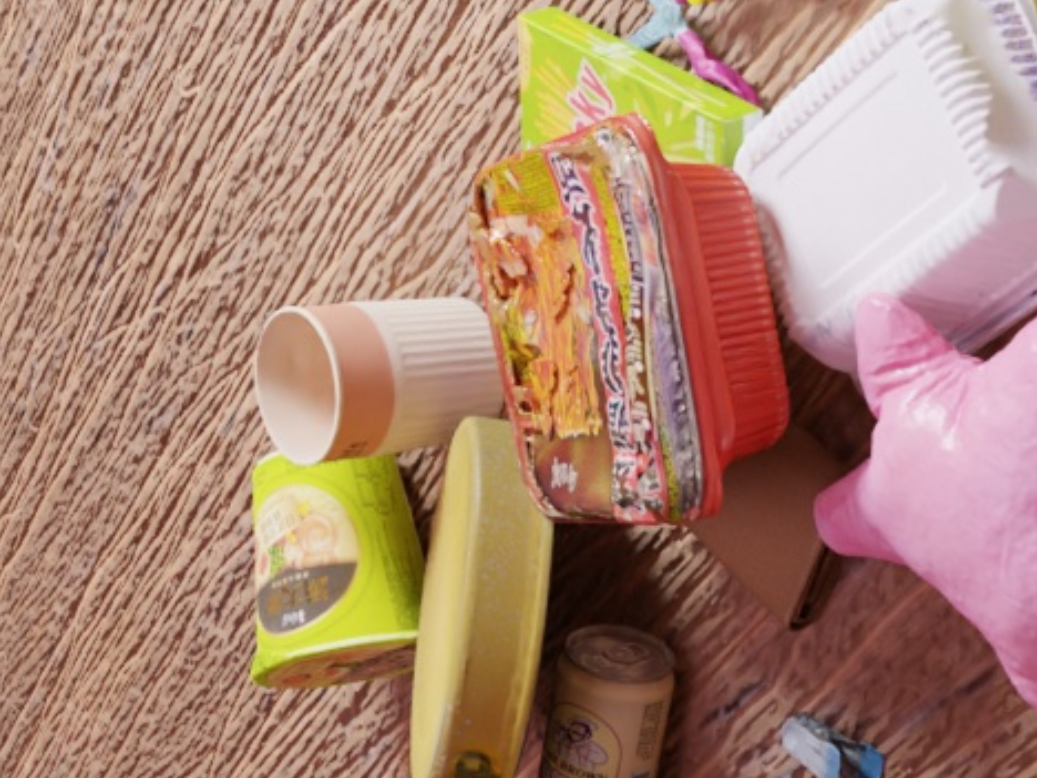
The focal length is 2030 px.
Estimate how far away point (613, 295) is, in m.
0.822
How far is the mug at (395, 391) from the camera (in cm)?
108.1
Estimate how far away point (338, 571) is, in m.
1.083
